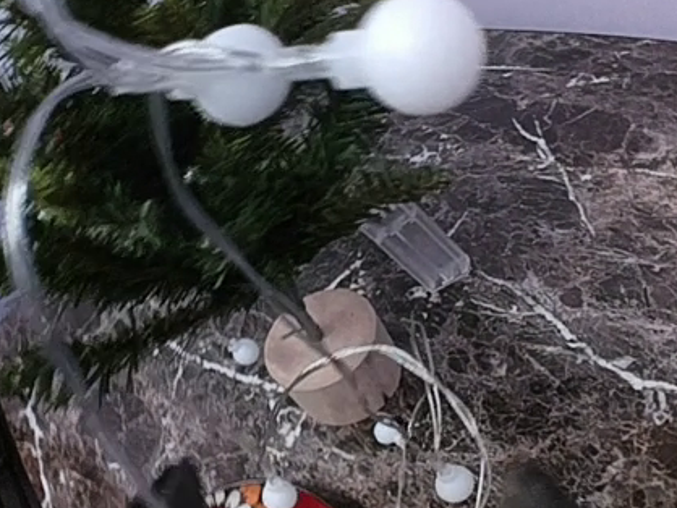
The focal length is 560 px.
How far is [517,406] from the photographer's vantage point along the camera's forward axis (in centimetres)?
30.4

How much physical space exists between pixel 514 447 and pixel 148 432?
10.91 inches

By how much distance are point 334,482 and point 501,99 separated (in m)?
0.391

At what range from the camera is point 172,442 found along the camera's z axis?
392 mm

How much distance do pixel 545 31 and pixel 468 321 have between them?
0.442 metres

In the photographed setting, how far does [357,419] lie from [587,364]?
145mm

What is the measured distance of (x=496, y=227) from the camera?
0.408 m

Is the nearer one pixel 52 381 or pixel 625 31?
pixel 52 381

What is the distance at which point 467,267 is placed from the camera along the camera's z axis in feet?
1.245

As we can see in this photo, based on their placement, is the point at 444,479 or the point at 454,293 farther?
the point at 454,293

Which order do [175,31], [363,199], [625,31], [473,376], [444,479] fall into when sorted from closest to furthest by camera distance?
[175,31]
[363,199]
[444,479]
[473,376]
[625,31]

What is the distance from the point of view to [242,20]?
0.169m

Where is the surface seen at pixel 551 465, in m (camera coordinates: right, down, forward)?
(0.114, 0.116, 0.271)

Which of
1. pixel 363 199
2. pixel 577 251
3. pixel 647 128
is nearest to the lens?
pixel 363 199

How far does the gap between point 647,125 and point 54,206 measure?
0.443 meters

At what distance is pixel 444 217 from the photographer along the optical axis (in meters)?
0.441

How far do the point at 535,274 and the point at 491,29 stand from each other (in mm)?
398

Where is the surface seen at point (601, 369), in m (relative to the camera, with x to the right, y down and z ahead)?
(0.153, 0.070, 0.295)

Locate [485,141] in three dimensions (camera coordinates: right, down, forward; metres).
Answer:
(0.134, -0.102, 0.486)

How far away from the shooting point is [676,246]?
32.3 centimetres

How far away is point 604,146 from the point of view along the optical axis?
1.358ft

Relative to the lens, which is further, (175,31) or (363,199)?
(363,199)

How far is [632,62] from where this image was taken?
0.473m
